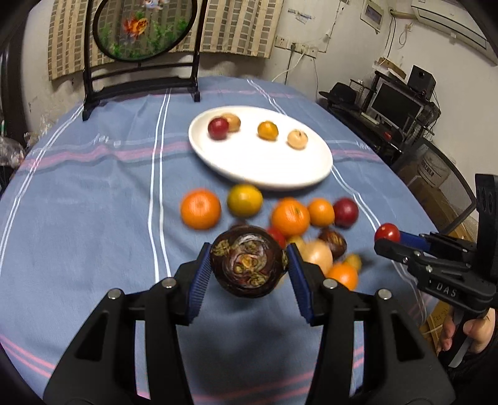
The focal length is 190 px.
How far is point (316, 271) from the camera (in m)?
0.09
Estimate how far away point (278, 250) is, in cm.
11.4
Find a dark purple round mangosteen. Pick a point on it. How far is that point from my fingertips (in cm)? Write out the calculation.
Where the fingertips would meet: at (248, 247), depth ≈ 13.1 cm
Dark purple round mangosteen: at (249, 265), depth ≈ 10.5 cm
Ahead = object depth − fingertip depth = 10.5 − 13.1 = -2.6 cm
Right of the fingertips ≈ 0.1 cm
Down from the fingertips ≈ 0.4 cm
Total distance = √(ahead² + right² + down²) = √((-2.6)² + 0.1² + 0.4²) = 2.6 cm
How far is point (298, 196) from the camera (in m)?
0.27
